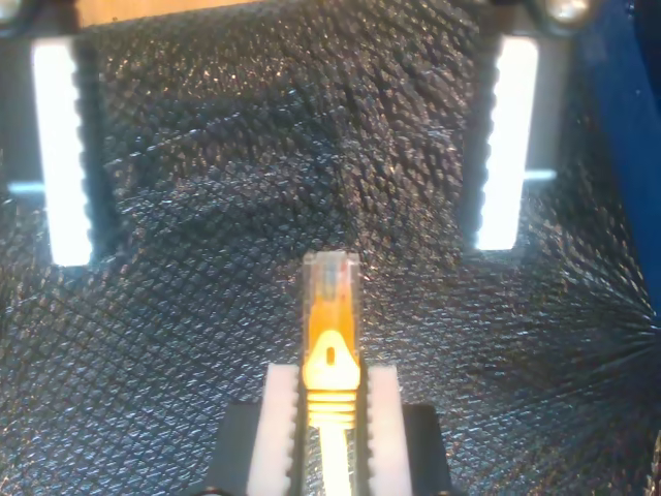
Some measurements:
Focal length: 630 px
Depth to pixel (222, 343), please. It's 0.436m away.
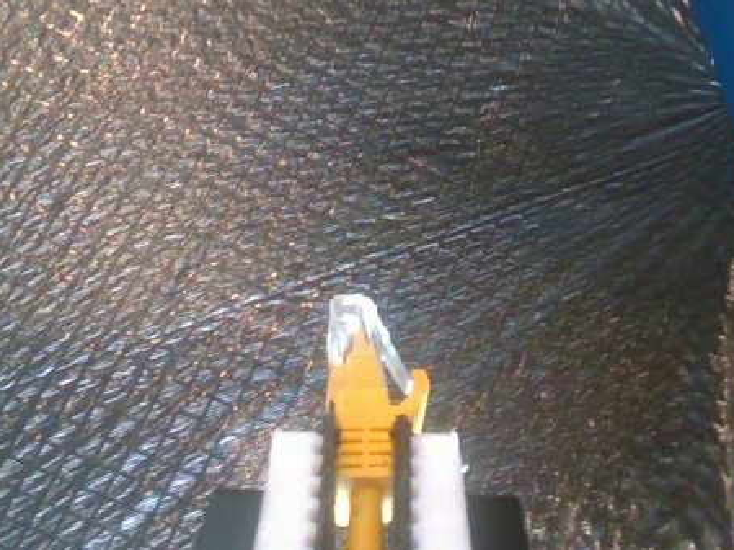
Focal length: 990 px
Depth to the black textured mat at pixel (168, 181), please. It's 0.372m away.
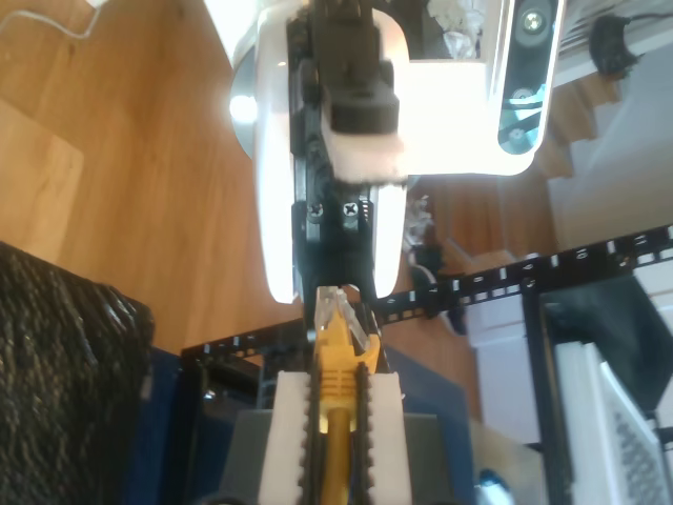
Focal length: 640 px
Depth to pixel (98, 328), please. It's 0.607m away.
